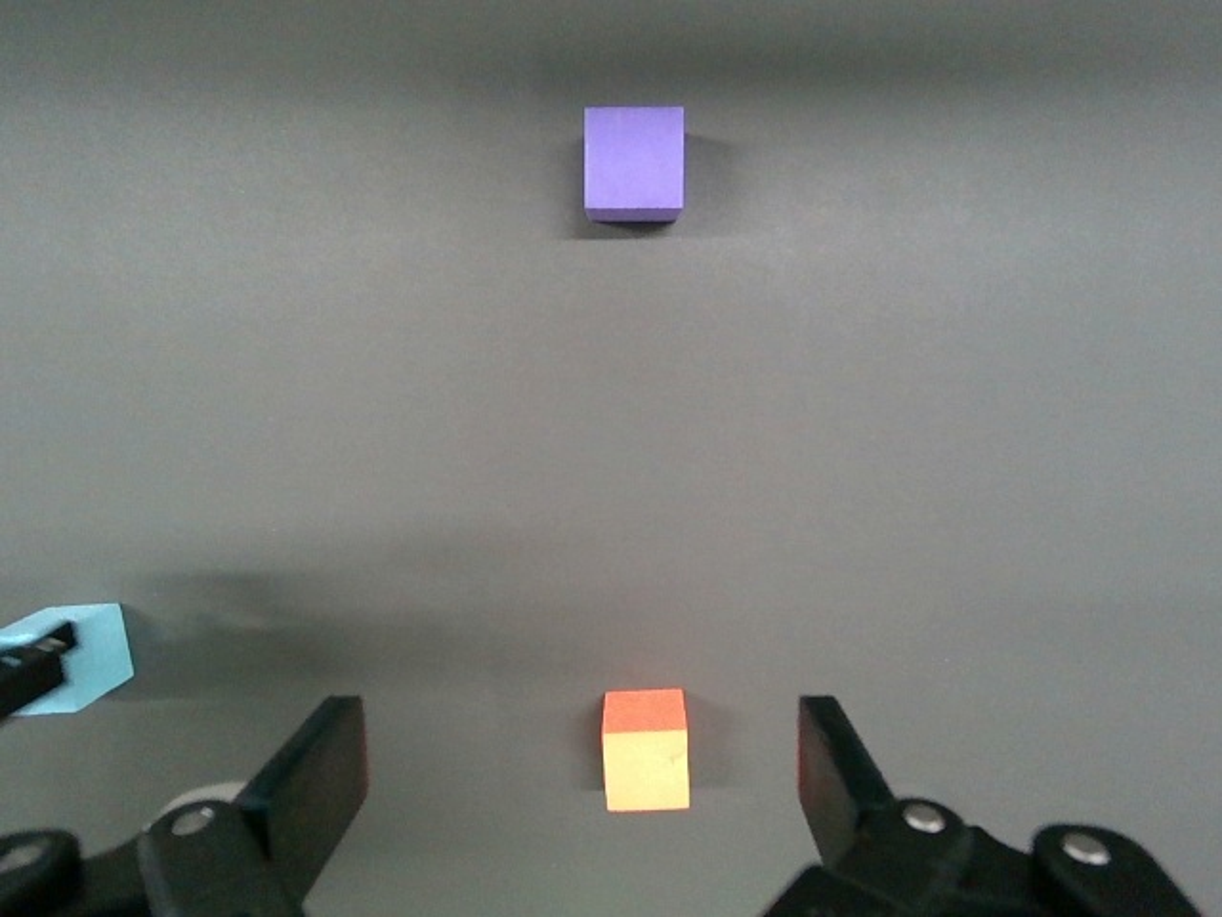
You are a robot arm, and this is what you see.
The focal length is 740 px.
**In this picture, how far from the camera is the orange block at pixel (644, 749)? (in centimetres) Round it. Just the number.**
52

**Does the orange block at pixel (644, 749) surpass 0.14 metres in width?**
no

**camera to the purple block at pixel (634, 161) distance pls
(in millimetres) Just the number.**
457

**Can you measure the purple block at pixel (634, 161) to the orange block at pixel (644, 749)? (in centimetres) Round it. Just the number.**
40

